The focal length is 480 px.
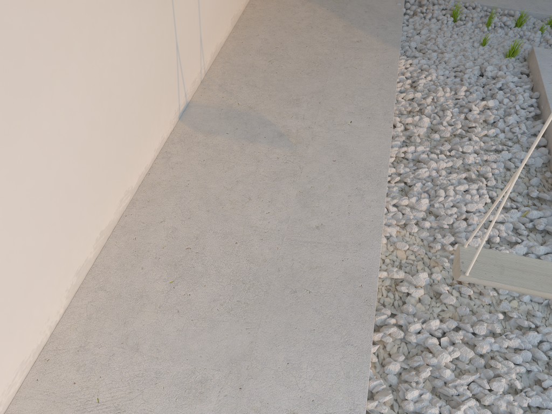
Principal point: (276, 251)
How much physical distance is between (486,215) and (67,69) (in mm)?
1279

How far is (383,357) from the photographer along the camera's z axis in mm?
1701

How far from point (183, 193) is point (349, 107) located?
1094mm

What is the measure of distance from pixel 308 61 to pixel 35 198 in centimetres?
201

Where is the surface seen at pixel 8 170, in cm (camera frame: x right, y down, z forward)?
(-70, -21, 124)

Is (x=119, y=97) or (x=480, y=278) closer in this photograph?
(x=480, y=278)

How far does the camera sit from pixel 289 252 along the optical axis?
1.91 m

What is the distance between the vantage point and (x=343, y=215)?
6.78ft

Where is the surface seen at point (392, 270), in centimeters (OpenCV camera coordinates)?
(47, 8, 191)

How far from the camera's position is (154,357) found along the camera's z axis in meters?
1.59

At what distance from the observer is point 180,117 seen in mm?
2437

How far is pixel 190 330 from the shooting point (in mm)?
1659

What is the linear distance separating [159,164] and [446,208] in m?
1.34

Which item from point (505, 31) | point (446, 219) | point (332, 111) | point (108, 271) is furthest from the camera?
point (505, 31)

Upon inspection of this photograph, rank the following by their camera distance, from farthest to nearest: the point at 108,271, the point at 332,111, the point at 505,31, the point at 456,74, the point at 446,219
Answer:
the point at 505,31
the point at 456,74
the point at 332,111
the point at 446,219
the point at 108,271

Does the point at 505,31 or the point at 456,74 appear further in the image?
the point at 505,31

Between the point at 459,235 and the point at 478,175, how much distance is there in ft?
1.60

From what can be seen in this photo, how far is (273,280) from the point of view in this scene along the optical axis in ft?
5.97

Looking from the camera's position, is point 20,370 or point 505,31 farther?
point 505,31

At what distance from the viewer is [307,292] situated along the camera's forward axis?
179cm

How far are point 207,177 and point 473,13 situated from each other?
2.50 metres

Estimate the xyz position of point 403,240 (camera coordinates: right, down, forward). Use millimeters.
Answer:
(554, -51, 2067)

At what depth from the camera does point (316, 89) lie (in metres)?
2.69
